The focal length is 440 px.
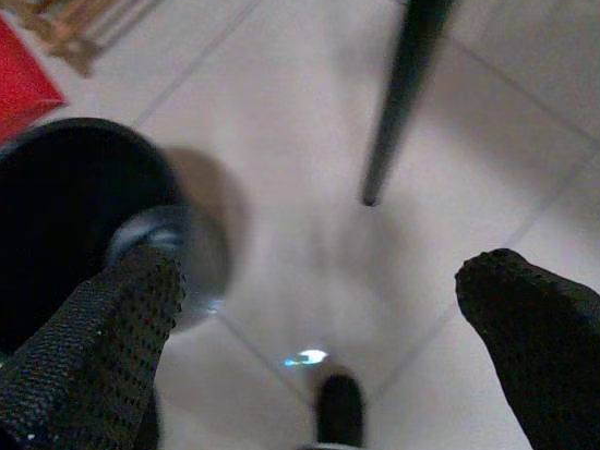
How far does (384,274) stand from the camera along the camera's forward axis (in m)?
0.63

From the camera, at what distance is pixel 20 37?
756mm

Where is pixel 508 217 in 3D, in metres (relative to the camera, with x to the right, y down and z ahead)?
(0.296, -0.011, 0.631)

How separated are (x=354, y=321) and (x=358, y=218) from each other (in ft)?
0.49

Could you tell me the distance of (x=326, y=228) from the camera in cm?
65.0

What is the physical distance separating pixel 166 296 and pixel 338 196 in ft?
1.87

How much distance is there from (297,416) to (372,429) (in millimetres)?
105

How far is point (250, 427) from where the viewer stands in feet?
2.04

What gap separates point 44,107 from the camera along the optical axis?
72.8 centimetres

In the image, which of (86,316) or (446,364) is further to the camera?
(446,364)

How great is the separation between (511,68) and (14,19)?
0.82m

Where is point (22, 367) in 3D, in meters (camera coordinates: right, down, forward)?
(-0.038, 0.020, 0.060)

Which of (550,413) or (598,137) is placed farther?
(598,137)

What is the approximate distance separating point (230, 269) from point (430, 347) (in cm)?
30.5

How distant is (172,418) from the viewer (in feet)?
2.08

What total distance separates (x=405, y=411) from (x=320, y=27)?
1.934 ft

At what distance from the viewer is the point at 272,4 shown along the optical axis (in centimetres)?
72.2

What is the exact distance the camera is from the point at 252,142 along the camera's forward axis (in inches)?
27.12

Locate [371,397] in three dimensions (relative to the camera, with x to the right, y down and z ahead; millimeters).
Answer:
(98, 238, 612)

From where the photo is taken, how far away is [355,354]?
0.62 meters

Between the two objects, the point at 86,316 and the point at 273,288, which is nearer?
the point at 86,316
